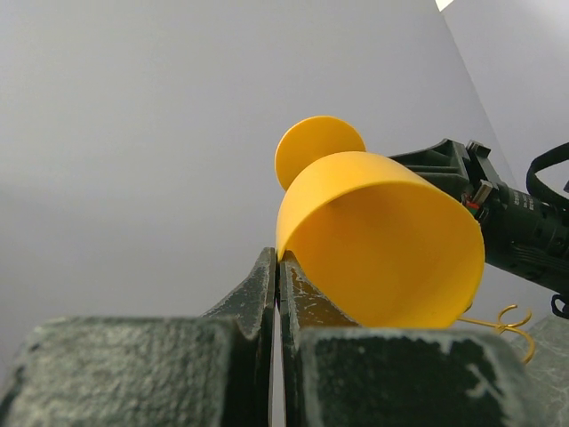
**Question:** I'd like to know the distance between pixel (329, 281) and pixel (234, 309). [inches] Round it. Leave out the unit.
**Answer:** 4

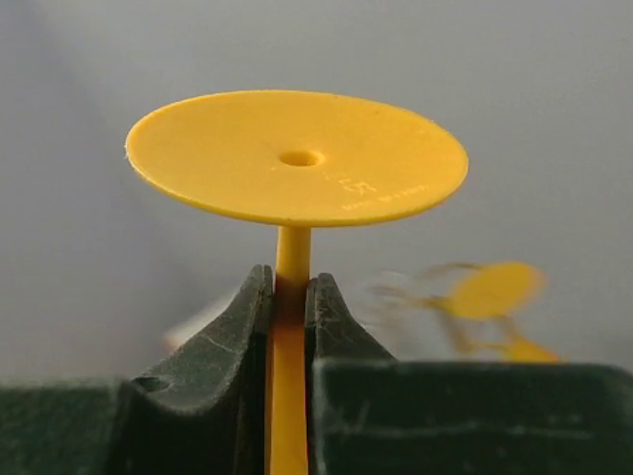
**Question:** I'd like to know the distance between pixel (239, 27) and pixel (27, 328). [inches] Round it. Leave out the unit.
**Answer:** 19

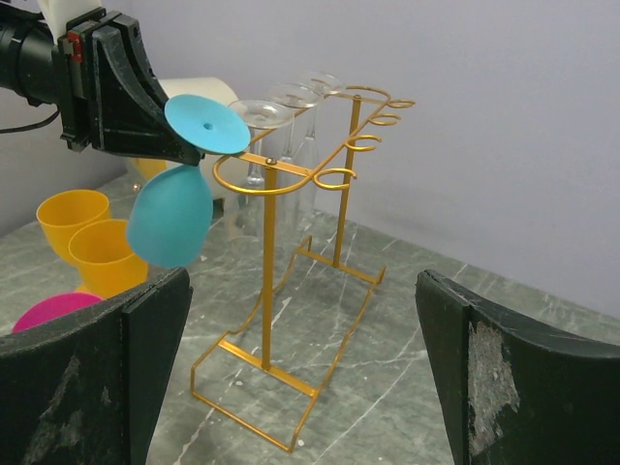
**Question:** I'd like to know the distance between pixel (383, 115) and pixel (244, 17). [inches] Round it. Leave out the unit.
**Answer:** 17

